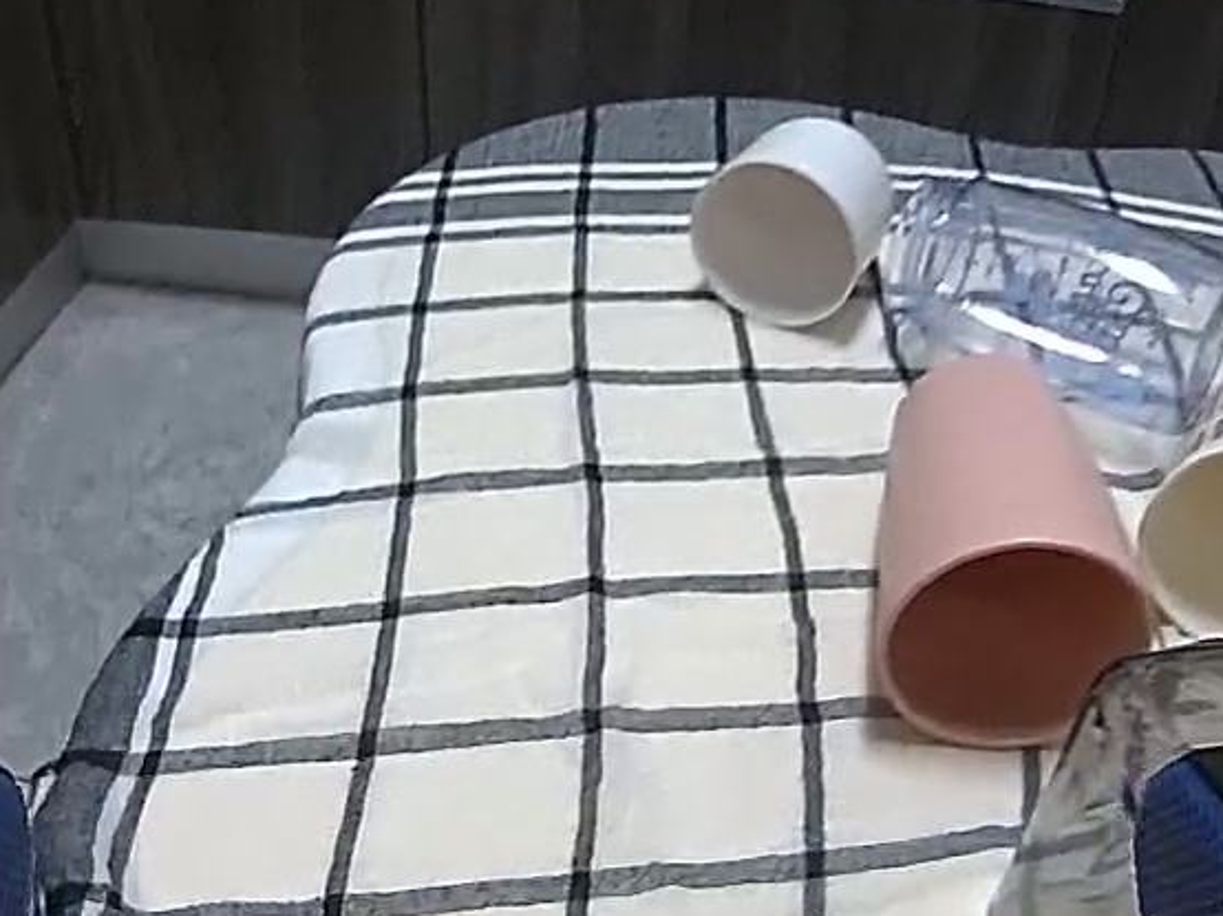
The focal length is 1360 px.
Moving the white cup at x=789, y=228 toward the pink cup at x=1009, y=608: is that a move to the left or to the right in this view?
right
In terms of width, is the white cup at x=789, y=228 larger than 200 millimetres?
No
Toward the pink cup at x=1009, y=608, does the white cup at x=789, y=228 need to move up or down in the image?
down
